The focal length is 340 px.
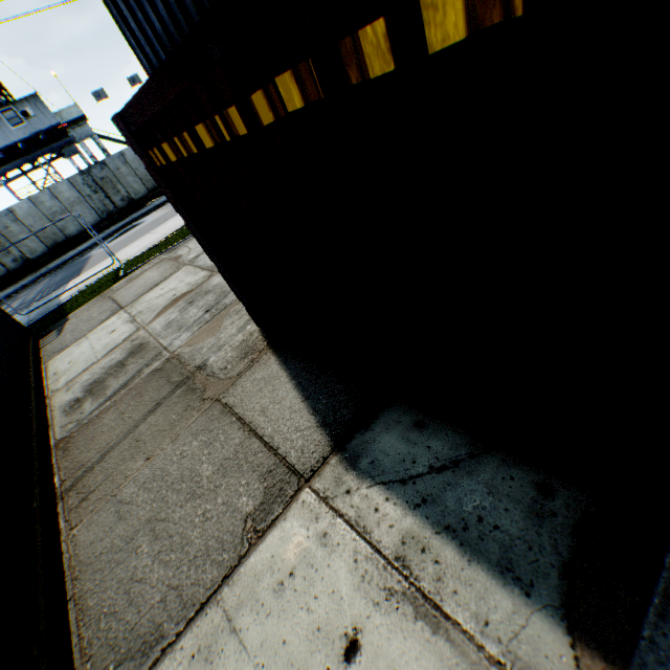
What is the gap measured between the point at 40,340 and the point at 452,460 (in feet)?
37.6

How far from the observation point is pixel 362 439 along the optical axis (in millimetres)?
3082

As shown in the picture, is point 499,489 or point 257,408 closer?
point 499,489

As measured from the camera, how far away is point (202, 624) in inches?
96.8

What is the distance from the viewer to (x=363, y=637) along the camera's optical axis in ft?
6.75

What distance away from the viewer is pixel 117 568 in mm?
3078

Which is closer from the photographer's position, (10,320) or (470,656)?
(470,656)

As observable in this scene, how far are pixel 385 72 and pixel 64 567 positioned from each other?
483 centimetres

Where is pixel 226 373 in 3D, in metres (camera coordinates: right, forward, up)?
(-1.52, 4.71, -0.54)

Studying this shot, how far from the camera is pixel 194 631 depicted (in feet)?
8.02

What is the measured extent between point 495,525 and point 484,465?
1.35ft

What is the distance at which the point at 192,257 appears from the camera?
382 inches

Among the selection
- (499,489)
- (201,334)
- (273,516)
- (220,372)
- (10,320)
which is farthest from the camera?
(10,320)

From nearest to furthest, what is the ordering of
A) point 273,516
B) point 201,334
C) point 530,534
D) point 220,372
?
point 530,534 → point 273,516 → point 220,372 → point 201,334

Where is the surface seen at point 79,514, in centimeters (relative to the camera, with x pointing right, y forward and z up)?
(-290, 379, -203)

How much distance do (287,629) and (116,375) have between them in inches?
210

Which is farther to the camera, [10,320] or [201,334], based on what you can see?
[10,320]

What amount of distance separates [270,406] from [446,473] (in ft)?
6.80

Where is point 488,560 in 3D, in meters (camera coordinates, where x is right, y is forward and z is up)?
(0.96, 2.09, -1.41)

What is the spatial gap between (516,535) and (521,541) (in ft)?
0.13

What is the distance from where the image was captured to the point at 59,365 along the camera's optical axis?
24.4 feet

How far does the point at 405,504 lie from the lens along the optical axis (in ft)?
8.29

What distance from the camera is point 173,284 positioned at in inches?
336
